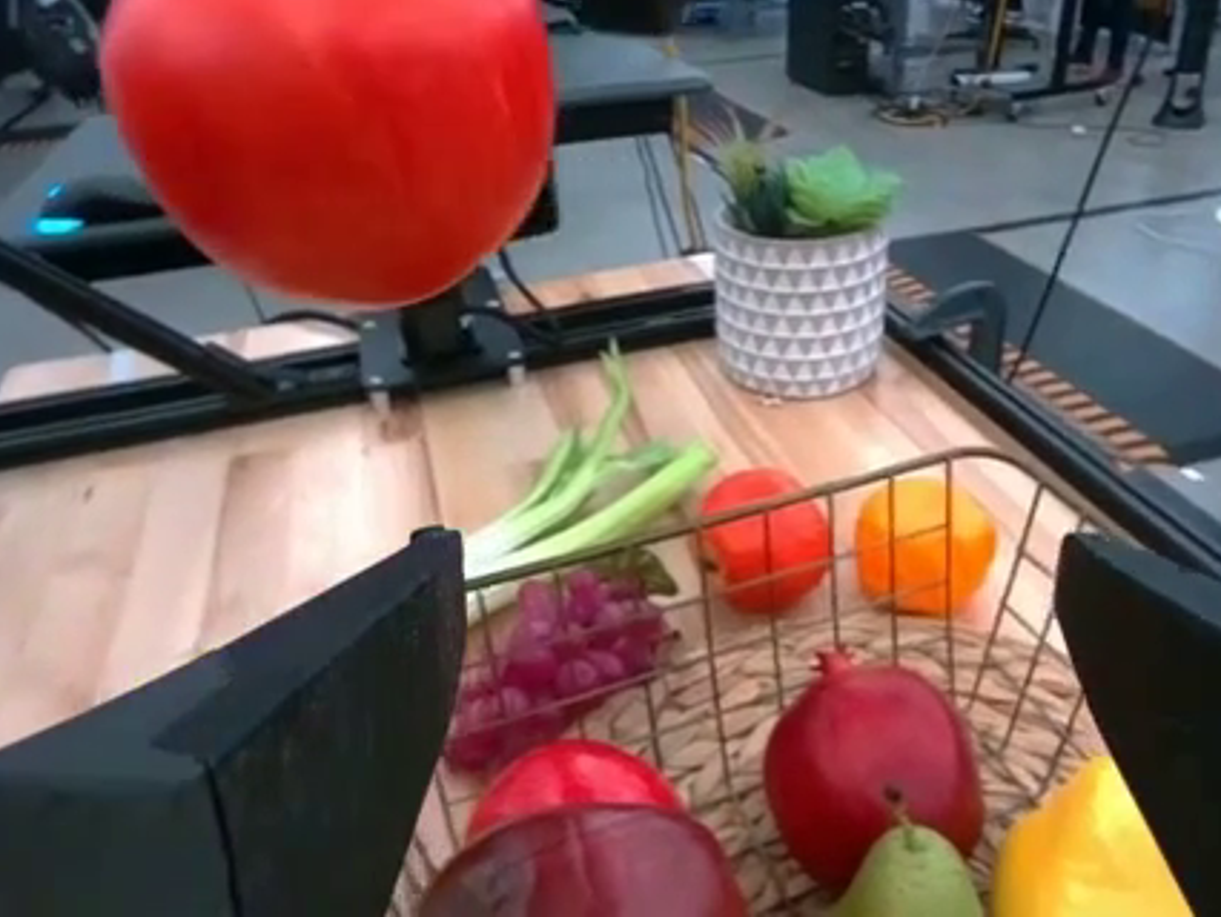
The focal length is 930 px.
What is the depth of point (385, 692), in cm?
8.2
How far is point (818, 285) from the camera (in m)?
0.66
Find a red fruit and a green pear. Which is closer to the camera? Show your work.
Red fruit: pixel (872, 735), depth ≈ 32.9 cm
Green pear: pixel (915, 863), depth ≈ 26.7 cm
Compare the depths: 26.7 < 32.9
Closer: green pear
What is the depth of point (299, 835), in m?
0.07
